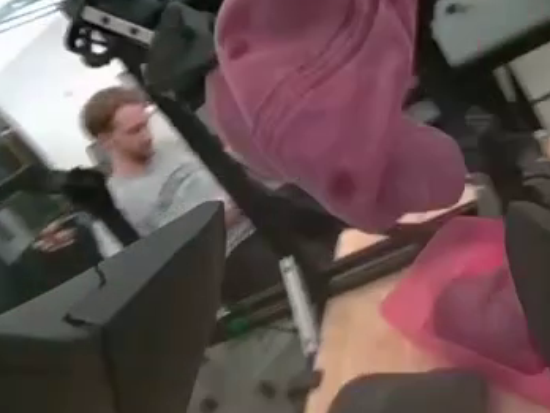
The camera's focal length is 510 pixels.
* **delta to the hat near [316, 22] (gripper frame) (metres; count left and up and forward as positive):** 0.012, 0.029, 0.089
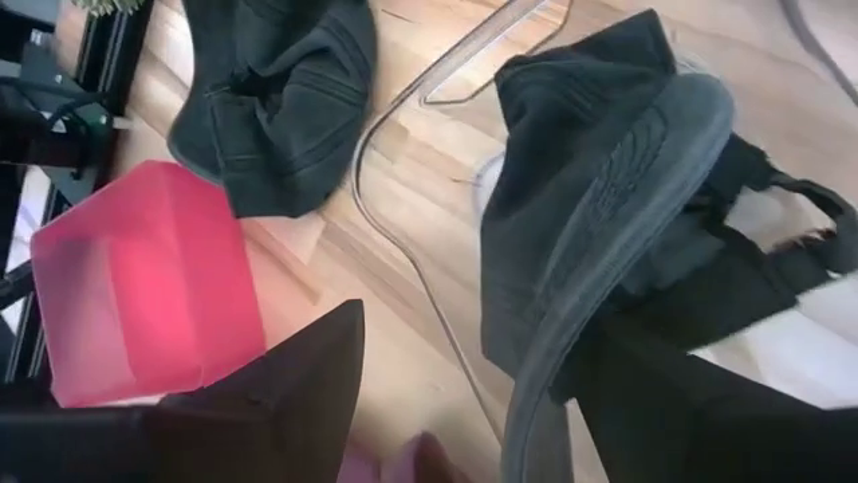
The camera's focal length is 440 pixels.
* **delta to the dark hat near [270, 121] (gripper frame) (metres; count left and up and forward as positive):** 0.126, 0.028, 0.237
